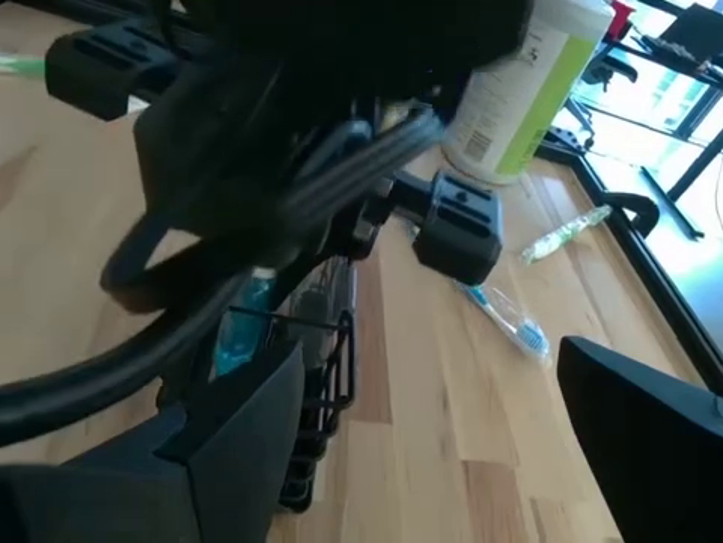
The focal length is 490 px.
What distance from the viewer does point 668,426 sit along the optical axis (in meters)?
0.068

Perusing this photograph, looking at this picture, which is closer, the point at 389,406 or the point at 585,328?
the point at 389,406

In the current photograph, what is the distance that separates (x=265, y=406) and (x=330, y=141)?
0.243ft

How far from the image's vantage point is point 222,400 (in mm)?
76

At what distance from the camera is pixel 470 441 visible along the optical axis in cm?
31.6

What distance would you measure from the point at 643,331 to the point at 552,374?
14.9cm

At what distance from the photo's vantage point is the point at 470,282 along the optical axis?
189 millimetres

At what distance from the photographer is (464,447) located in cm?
31.2

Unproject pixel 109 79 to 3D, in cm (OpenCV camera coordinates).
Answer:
(-8.9, -6.8, 17.7)

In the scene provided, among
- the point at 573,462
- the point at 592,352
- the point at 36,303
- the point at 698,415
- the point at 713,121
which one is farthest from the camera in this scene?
the point at 713,121

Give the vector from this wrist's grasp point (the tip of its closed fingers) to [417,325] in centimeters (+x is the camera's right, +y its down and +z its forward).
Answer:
(2.7, 2.4, 27.0)

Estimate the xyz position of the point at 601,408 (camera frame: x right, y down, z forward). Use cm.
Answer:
(4.4, 2.5, 8.5)

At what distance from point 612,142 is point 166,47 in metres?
3.866

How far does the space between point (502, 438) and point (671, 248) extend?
2823 millimetres

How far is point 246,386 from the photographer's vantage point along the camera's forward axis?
0.265 ft

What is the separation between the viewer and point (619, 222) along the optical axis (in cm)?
58.4

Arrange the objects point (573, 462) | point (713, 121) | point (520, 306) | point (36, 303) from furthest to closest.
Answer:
1. point (713, 121)
2. point (520, 306)
3. point (573, 462)
4. point (36, 303)

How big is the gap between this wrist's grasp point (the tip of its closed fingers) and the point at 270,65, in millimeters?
88

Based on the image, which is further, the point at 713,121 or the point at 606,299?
the point at 713,121

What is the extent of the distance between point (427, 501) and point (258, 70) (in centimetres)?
24.6

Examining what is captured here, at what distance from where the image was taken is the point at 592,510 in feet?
0.996

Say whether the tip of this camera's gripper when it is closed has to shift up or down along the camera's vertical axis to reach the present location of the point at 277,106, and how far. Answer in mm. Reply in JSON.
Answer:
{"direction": "up", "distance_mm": 62}

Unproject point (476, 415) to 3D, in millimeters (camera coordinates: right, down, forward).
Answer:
(80, 100, 332)

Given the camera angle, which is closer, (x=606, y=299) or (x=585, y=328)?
(x=585, y=328)

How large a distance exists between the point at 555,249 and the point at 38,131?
491 millimetres

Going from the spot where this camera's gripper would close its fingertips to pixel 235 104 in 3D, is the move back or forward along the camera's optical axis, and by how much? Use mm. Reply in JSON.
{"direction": "forward", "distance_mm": 21}

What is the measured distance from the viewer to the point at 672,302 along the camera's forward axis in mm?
483
